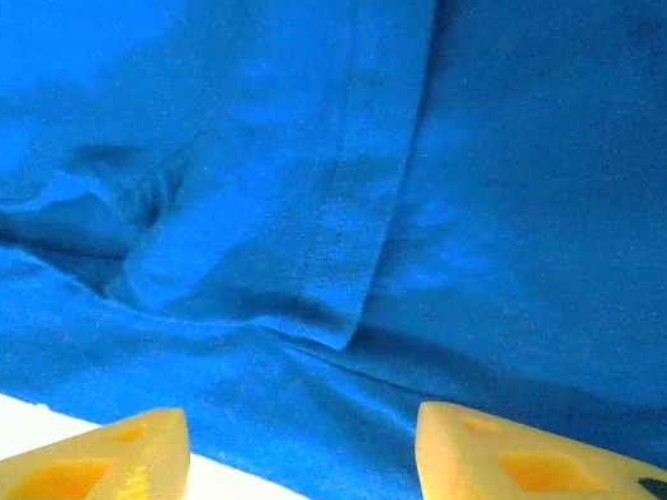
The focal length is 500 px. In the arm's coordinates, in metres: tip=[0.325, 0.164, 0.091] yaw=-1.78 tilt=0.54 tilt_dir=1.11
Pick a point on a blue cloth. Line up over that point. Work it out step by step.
Blue cloth: at (293, 189)
Going straight down, the gripper lands at: (415, 295)
Gap right in the image ≈ -0.038 m
Gap up in the image ≈ 0.031 m
Image right, in the arm's axes = (cos(yaw), sin(yaw)) = (cos(-1.78), sin(-1.78)) = (-0.208, -0.978)
Image up, in the arm's axes = (-sin(yaw), cos(yaw)) = (0.978, -0.208)
Move = gap right × image right + gap up × image up = -0.038 × (-0.208, -0.978) + 0.031 × (0.978, -0.208) = (0.038, 0.031) m
New position = tip + move = (0.325, 0.164) + (0.038, 0.031) = (0.363, 0.195) m
Distance to move = √(0.038² + 0.031²) = 0.049 m
Lined up already (within 0.02 m)? 0.049 ≥ 0.02, so no
